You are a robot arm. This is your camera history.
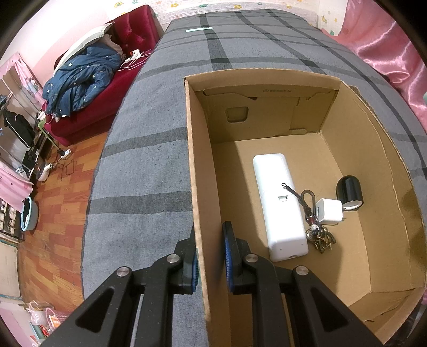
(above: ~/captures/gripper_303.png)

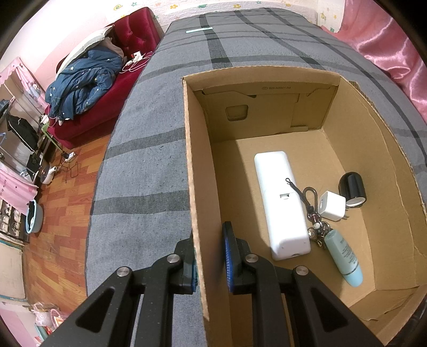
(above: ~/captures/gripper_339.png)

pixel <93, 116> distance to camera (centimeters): 96
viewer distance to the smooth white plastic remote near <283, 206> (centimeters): 17
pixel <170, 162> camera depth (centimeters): 24
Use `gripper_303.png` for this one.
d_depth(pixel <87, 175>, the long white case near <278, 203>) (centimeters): 87
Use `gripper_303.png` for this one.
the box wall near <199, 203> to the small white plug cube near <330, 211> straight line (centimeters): 16
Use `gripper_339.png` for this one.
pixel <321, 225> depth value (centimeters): 16
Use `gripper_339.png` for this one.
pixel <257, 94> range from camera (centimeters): 17
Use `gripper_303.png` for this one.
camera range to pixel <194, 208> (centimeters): 9
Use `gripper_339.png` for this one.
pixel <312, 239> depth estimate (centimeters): 16
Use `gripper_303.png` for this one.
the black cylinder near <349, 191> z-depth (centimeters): 16
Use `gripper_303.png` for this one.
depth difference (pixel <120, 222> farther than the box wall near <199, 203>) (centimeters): 12
